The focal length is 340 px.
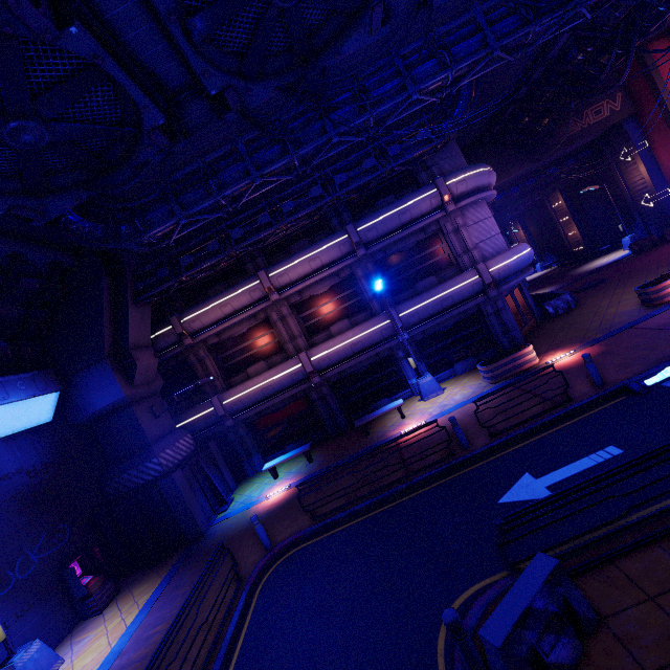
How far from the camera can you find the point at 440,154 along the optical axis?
56.7ft

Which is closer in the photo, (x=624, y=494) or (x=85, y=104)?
(x=624, y=494)

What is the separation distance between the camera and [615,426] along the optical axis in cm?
830

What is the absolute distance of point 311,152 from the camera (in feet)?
32.8

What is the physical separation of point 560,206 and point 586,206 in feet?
8.68

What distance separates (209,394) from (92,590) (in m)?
8.66

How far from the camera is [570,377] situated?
451 inches

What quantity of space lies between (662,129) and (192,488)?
36376mm

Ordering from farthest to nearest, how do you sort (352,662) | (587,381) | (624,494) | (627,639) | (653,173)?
1. (653,173)
2. (587,381)
3. (352,662)
4. (624,494)
5. (627,639)

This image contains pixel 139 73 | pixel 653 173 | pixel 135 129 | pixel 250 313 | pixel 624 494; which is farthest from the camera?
pixel 653 173

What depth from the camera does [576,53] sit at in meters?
16.2

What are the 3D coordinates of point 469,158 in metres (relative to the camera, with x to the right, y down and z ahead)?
(9.94, -13.04, 24.77)

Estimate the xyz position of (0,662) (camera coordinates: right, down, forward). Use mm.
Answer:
(-9306, 9102, 9320)

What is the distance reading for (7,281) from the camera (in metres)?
11.2

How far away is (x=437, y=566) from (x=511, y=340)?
13.2m

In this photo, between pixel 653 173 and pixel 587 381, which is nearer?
pixel 587 381

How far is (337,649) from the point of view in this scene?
614 cm

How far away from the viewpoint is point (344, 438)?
54.5 ft

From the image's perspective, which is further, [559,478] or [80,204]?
[80,204]

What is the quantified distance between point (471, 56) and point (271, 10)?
564cm

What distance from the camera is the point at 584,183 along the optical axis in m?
30.8

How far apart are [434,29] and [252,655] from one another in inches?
624

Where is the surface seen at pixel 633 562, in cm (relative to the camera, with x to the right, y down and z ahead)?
(443, 338, 497)
